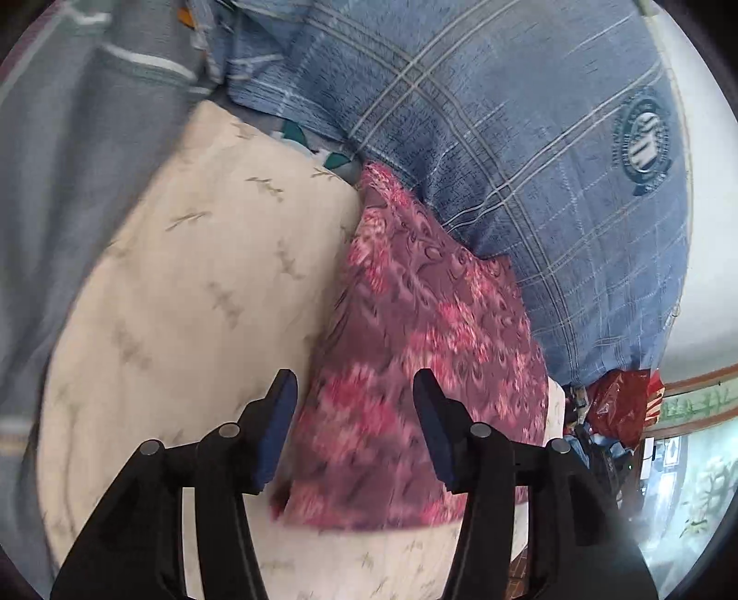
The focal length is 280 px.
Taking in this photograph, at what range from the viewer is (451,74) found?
0.17 metres

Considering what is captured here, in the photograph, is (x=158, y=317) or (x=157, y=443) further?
(x=158, y=317)

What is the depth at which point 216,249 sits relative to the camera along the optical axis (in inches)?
5.43

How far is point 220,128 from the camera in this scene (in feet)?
0.48

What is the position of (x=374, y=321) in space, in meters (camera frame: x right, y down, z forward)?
(0.008, 0.010, 0.163)

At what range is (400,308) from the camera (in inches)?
7.14

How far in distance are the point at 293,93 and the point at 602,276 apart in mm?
490

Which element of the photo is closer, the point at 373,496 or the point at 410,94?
the point at 373,496

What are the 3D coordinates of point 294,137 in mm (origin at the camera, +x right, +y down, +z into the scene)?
(-53, -134, 197)

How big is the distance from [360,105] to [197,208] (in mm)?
160

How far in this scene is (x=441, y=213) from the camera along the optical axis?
0.921 ft

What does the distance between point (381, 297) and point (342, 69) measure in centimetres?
18.6

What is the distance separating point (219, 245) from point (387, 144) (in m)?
0.17

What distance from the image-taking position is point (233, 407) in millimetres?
128

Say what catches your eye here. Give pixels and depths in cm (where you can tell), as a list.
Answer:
- red plastic bag (618,406)
- pink flowered garment (415,350): 18.2 cm
- round dark badge (646,140)
- blue checked pillow (530,138): 20.9 cm

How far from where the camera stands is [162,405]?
4.08 inches

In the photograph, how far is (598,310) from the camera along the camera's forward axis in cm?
38.8
